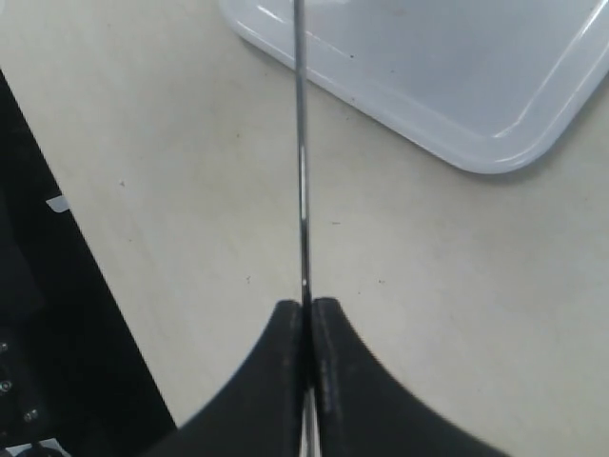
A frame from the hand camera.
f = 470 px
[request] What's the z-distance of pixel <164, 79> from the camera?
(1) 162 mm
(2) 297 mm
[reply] 2
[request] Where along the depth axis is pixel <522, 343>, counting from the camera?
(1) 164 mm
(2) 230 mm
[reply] 2
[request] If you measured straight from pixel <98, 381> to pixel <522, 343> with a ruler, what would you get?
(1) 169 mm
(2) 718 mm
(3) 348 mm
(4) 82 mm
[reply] 3
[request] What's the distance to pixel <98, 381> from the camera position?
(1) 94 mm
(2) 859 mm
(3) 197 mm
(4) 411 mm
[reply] 4
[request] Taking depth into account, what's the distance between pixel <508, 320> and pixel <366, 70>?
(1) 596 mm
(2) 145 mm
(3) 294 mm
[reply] 2
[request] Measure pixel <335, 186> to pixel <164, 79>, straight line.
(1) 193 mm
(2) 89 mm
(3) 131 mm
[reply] 3
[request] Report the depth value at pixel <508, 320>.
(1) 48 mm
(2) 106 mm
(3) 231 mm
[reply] 3
